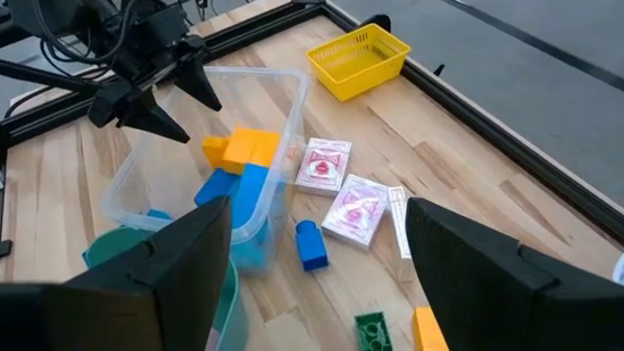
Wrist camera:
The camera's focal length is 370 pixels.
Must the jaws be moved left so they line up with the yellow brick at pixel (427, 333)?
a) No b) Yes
a) No
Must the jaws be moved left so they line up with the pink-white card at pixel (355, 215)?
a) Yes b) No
b) No
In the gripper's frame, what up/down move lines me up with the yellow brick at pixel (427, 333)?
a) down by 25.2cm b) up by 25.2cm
a) down by 25.2cm
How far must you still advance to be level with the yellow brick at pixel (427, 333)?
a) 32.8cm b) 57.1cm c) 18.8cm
c) 18.8cm
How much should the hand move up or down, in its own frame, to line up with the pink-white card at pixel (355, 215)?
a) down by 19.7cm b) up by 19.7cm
a) down by 19.7cm
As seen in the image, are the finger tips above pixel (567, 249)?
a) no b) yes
b) yes
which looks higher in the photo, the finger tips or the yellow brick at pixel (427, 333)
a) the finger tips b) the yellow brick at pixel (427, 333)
a) the finger tips
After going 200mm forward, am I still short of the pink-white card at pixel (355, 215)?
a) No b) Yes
b) Yes
